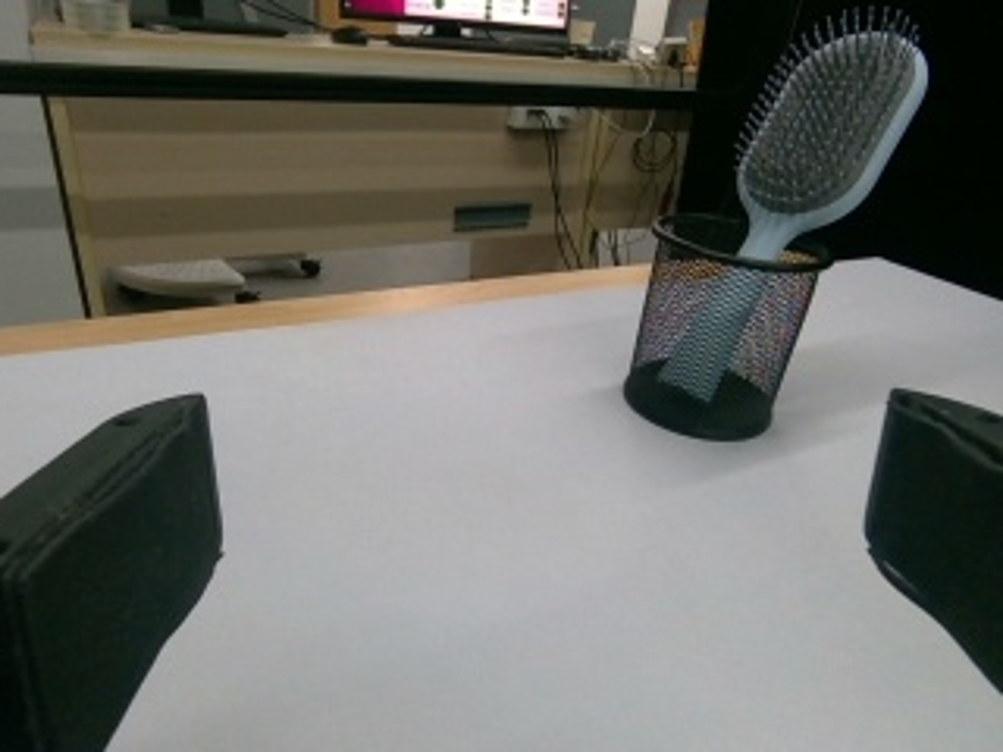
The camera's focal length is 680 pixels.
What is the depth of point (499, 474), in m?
0.314
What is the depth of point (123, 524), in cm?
6.9
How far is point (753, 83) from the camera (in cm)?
138.2
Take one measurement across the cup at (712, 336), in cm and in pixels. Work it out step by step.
Physical size ≈ 12.2 cm
Endpoints: (681, 433), (747, 227)
Size in pixels = sqrt((747 - 681)^2 + (433 - 227)^2) = 216 px
